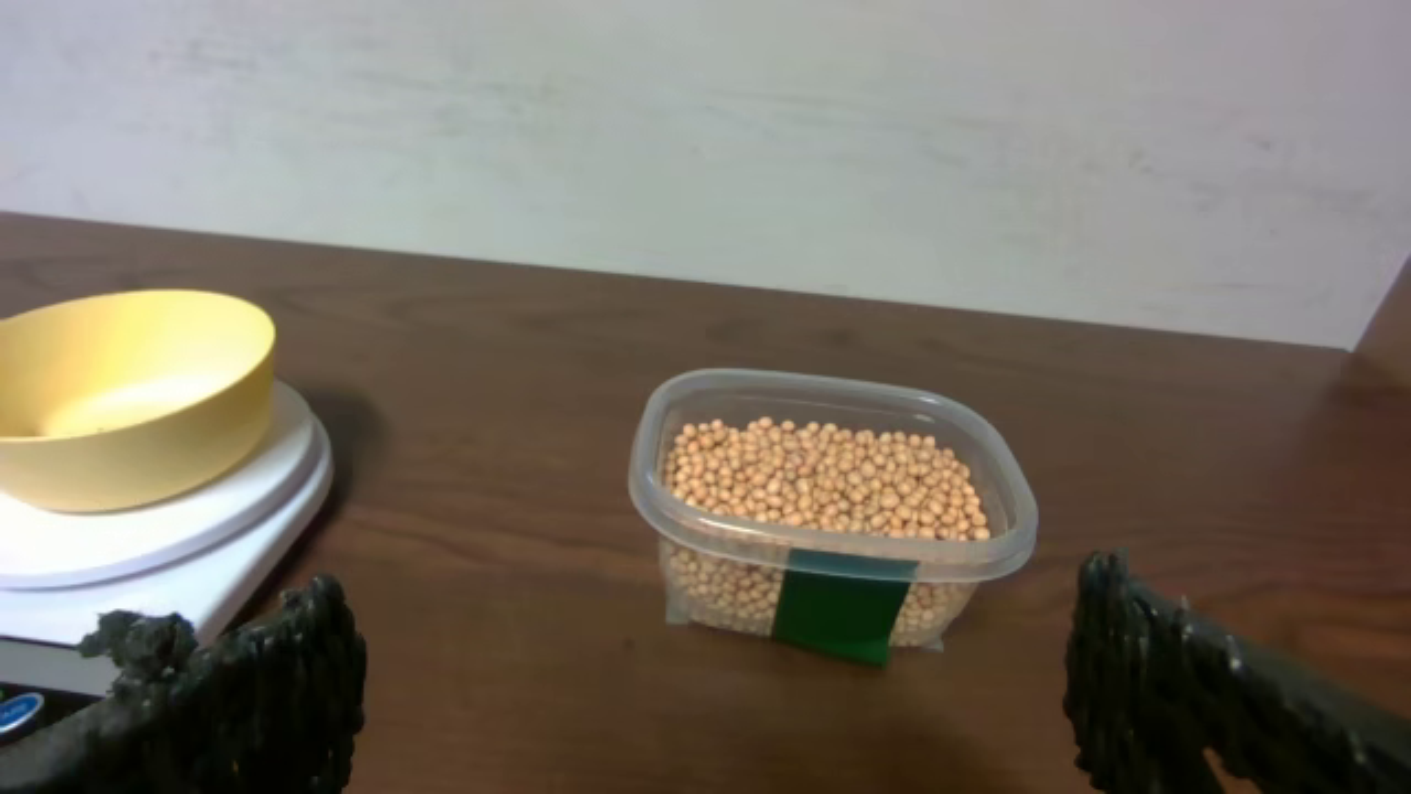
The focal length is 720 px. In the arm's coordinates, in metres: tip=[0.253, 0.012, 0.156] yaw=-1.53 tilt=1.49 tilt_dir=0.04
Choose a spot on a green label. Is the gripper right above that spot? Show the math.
Green label: pixel (841, 607)
Spot straight below the gripper: below the picture
Error right in the picture ≈ 0.064 m
Error up in the picture ≈ 0.135 m
Picture right, in the arm's axes = (cos(yaw), sin(yaw)) = (cos(-1.53), sin(-1.53)) = (0.041, -0.999)
Picture up, in the arm's axes = (-sin(yaw), cos(yaw)) = (0.999, 0.041)
Move = error right · picture right + error up · picture up = 0.064 · (0.041, -0.999) + 0.135 · (0.999, 0.041) = (0.137, -0.058) m
Target = tip + move = (0.253, 0.012) + (0.137, -0.058) = (0.390, -0.046) m
Distance to move = √(0.137² + (-0.058)²) = 0.149 m
Lined up (within 0.02 m)? 0.149 ≥ 0.02, so no
